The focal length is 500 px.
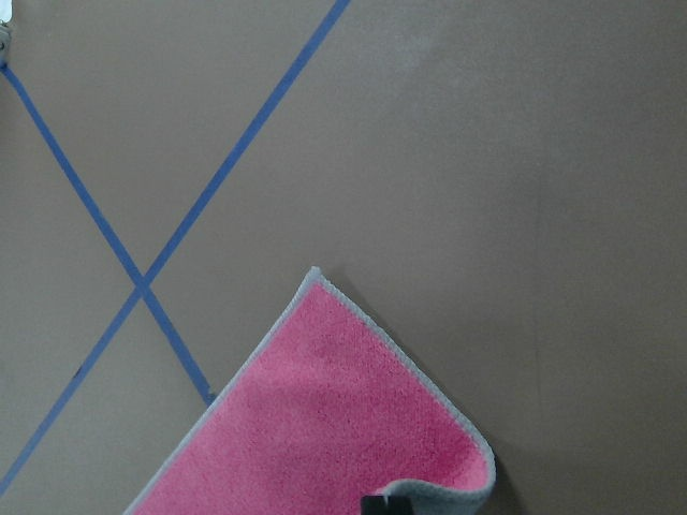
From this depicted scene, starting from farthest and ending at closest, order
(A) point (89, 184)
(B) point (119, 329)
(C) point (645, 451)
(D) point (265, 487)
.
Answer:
(A) point (89, 184), (B) point (119, 329), (D) point (265, 487), (C) point (645, 451)

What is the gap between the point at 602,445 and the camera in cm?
20.9

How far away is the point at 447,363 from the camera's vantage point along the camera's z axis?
24.7cm

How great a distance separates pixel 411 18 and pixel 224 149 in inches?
5.97

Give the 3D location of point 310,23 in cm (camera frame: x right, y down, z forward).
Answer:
(-2.2, -15.4, 32.8)

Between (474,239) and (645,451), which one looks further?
(474,239)

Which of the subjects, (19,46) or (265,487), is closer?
(265,487)

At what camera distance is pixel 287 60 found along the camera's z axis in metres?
0.333

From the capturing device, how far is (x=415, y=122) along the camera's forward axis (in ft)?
0.909

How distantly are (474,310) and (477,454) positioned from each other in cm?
6.7

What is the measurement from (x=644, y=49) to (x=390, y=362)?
0.190m

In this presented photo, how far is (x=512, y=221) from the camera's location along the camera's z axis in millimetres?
242

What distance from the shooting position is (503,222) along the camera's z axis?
0.244 m

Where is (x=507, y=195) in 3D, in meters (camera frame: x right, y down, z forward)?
(0.081, -0.030, 0.245)

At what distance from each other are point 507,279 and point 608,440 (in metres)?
0.080

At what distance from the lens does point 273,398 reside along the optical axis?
28.9 cm

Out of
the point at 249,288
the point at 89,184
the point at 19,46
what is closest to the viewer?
the point at 249,288

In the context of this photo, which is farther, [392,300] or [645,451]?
[392,300]

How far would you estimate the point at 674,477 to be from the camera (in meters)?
0.195

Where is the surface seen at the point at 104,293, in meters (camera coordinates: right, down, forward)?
(-0.189, 0.030, 0.392)

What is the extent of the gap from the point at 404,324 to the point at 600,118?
0.448ft

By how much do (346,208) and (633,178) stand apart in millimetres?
146

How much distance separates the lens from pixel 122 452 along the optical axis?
35.2 centimetres
